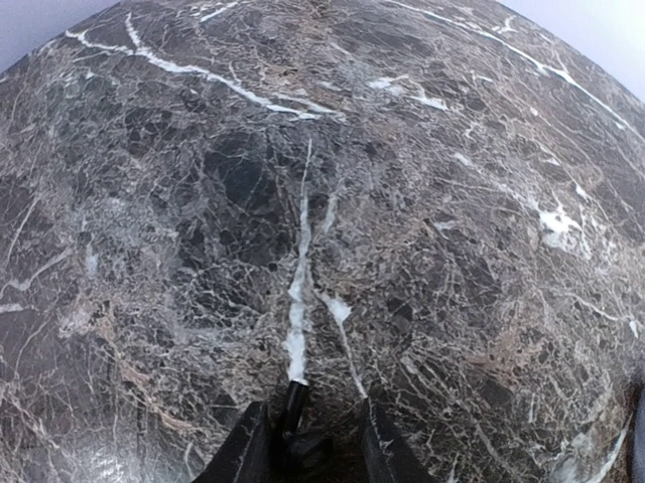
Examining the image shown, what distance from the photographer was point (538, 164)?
0.151 metres

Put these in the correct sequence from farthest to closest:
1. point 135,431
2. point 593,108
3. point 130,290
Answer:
1. point 593,108
2. point 130,290
3. point 135,431

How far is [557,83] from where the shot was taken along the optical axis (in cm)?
19.3

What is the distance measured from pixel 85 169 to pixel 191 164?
5.9 centimetres

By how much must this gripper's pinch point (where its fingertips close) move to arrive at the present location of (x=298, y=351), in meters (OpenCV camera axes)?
(-0.005, -0.017, 0.014)

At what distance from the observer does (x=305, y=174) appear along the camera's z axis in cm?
14.1

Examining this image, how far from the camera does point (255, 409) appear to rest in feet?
0.281

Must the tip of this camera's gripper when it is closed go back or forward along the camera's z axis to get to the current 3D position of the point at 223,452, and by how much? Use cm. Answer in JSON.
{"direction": "back", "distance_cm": 2.8}

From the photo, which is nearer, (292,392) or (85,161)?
(292,392)

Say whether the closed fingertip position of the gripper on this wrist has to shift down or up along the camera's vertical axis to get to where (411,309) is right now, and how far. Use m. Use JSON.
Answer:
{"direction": "up", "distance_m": 0.029}

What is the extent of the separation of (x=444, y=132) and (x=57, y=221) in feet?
0.621

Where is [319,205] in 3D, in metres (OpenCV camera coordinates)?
(0.003, -0.014, 0.134)

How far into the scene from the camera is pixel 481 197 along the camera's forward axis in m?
0.139

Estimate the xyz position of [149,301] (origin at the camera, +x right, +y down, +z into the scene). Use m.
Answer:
(-0.059, 0.021, 0.114)

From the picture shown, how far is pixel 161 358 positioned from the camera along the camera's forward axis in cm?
10.4

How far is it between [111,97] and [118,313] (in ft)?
0.442

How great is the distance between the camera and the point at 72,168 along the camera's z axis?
14.2cm

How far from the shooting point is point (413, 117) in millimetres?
160

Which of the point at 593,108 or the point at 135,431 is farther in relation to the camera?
the point at 593,108

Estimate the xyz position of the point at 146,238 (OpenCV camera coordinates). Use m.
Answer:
(-0.065, -0.001, 0.125)

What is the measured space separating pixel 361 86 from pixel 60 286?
17.3 cm

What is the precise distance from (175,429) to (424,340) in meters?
0.088

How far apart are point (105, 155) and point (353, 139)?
12.1 centimetres

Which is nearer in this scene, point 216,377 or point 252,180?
point 216,377

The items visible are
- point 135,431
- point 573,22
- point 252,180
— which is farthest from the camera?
point 573,22

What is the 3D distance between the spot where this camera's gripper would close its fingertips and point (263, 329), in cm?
3.3

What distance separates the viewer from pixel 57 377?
0.319 ft
